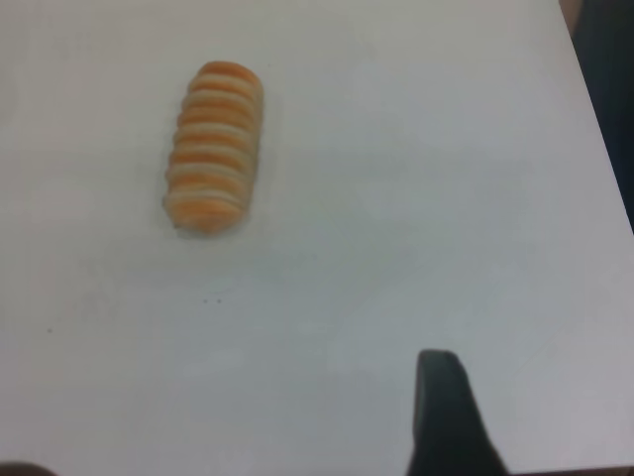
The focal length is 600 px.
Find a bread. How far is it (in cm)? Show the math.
Pixel: (210, 176)
Opposite edges: (173, 138), (255, 155)
Apparent size = sqrt((255 - 173)**2 + (155 - 138)**2) = 84 px
Actual size ~ 6.3 cm
Distance from the camera = focal length * actual size / apparent size = 600 * 6.3 / 84 = 45.0 cm
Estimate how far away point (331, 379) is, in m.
0.420
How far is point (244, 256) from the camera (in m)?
0.457
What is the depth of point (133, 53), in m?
0.536
